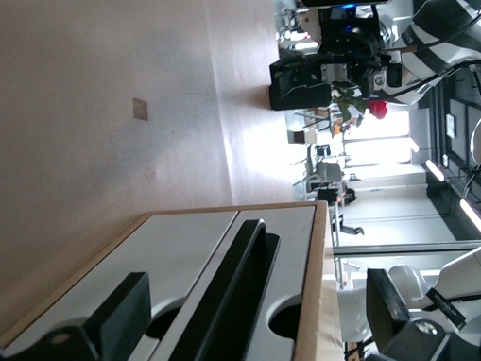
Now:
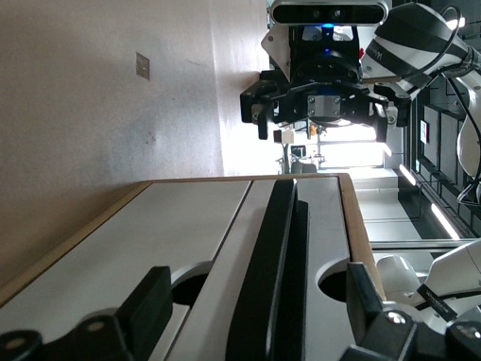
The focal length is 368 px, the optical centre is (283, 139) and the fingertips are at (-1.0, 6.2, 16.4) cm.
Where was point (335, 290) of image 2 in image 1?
[284, 324]
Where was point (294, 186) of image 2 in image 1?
[259, 224]
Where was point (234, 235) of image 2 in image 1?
[209, 270]
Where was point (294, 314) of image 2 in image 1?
[237, 350]
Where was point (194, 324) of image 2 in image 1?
[159, 356]
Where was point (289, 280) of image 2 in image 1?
[240, 316]
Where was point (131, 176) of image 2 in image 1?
[133, 210]
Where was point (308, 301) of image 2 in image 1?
[253, 338]
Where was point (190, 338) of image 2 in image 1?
out of view
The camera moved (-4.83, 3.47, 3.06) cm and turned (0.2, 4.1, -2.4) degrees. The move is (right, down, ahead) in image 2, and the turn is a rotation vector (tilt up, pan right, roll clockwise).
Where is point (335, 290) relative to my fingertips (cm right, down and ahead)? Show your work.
Same point in image 1: (284, 324)
Lens distortion: small
Corrected for the turn = (284, 324) rotated by (-0.2, -4.1, 2.4) degrees = (250, 326)
Shift in x = 250 − 335 = -85 px
Pixels from centre = 250 − 283 = -33 px
Depth = (focal length × move right − pixels from centre × move ahead) / shift = (368 × (-4.83) − (-33) × 3.06) / (-85) = (-1777.44 − (-100.98)) / (-85) = -1676.46 / (-85) = 19.7 cm
Right of the camera = (x − centre x) × depth / focal length = (335 − 283) × 19.7 / 368 = 2.8 cm
Down from the camera = (y − centre y) × depth / focal length = (290 − 139) × 19.7 / 368 = 8.1 cm
Offset = (right, down, depth) − fingertips = (2.8, 8.1, 19.7) − (-1.0, 6.2, 16.4) = (3.8, 1.9, 3.3) cm
Would closing now pinch that exact spot? no
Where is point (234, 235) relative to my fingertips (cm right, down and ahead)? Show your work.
Same point in image 1: (209, 270)
Lens distortion: small
Corrected for the turn = (209, 270) rotated by (-0.2, -4.1, 2.4) degrees = (175, 270)
Shift in x = 175 − 234 = -59 px
Pixels from centre = 175 − 283 = -108 px
Depth = (focal length × move right − pixels from centre × move ahead) / shift = (368 × (-4.83) − (-108) × 3.06) / (-59) = (-1777.44 − (-330.48)) / (-59) = -1446.96 / (-59) = 24.5 cm
Right of the camera = (x − centre x) × depth / focal length = (234 − 283) × 24.5 / 368 = -3.3 cm
Down from the camera = (y − centre y) × depth / focal length = (235 − 139) × 24.5 / 368 = 6.4 cm
Offset = (right, down, depth) − fingertips = (-3.3, 6.4, 24.5) − (-1.0, 6.2, 16.4) = (-2.3, 0.2, 8.1) cm
Would closing now pinch that exact spot? no
